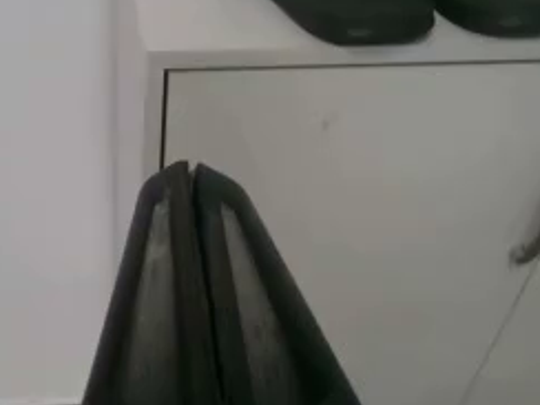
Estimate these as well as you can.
Comparing the cabinet at (379, 233) with pixel (100, 206), the object at greater depth is pixel (100, 206).
The camera is separated from pixel (16, 162) by 64.8 centimeters.
A straight line from pixel (326, 169) to the cabinet at (379, 233) would be 6.4 centimeters long.
The vector from pixel (516, 131) to pixel (483, 191) has a length of 3.9 centimeters.
Looking at pixel (52, 390) and pixel (516, 131), what sits nearer the lens is pixel (516, 131).
The range from the camera to pixel (483, 191) is 42.2 centimeters.
From the look of it, pixel (326, 169) is 38.0 centimeters from the camera.
